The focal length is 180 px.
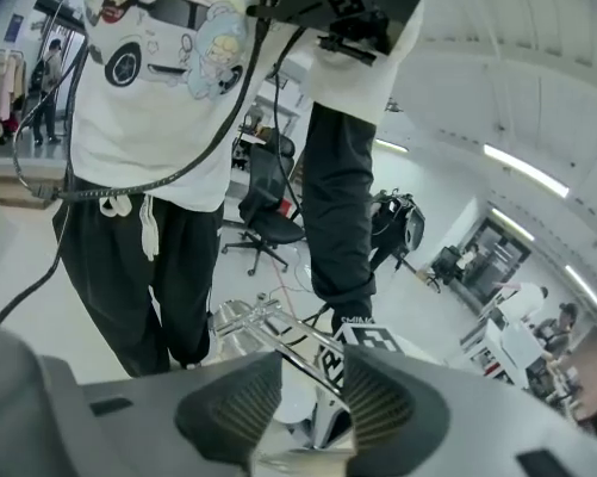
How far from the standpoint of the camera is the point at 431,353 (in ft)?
5.138

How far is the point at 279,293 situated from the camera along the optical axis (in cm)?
161.6

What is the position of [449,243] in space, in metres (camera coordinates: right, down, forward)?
(3.850, 0.054, 3.716)

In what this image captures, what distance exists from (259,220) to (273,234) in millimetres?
233

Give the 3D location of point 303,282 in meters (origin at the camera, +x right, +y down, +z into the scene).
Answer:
(0.049, 0.469, 1.896)

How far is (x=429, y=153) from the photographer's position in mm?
3630

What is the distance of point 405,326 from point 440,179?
3.542 m

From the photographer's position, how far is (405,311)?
218.8cm

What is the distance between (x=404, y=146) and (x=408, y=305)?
4144 mm

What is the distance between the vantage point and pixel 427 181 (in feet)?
12.075

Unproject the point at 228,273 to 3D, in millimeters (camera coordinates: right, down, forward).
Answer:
(-655, 317, 1601)

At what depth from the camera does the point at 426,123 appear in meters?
2.616

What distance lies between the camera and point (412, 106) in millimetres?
2386

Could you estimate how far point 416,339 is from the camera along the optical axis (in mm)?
1732

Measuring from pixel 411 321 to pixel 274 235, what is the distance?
214.8 cm

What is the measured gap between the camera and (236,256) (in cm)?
184.8
